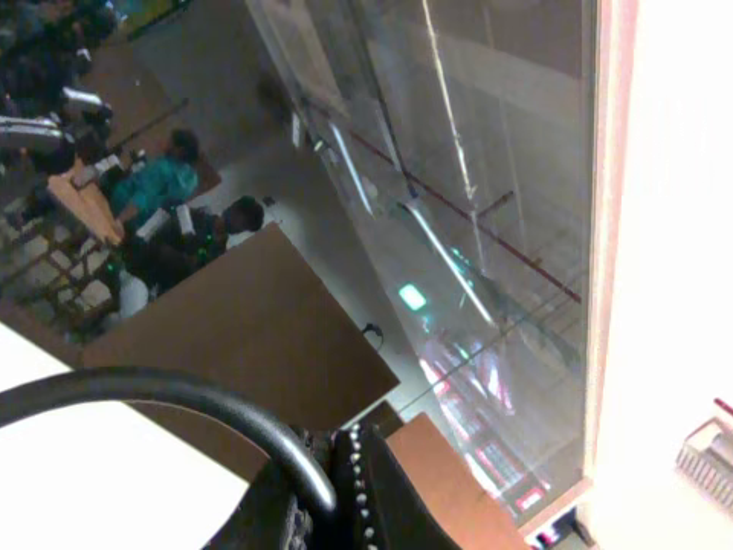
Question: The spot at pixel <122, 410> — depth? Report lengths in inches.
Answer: 26.3

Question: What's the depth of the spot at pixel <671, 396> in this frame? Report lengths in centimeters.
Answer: 209.3

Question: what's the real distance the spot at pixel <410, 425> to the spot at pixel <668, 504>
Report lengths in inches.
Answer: 99.3

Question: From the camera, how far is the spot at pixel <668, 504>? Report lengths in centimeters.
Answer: 282.6

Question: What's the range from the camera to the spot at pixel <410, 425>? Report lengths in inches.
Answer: 42.6

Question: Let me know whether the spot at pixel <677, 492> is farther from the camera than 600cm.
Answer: no

